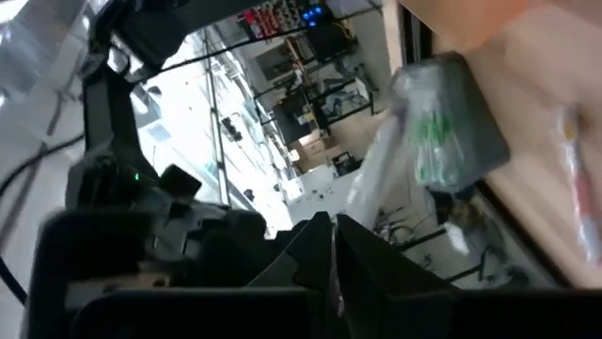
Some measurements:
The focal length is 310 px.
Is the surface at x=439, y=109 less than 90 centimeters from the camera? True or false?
True

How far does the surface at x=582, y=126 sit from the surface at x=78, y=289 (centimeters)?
39.1

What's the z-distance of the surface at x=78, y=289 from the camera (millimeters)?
118

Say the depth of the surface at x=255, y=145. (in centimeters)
488.1

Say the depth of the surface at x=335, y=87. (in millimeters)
4650

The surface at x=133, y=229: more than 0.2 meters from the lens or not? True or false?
False

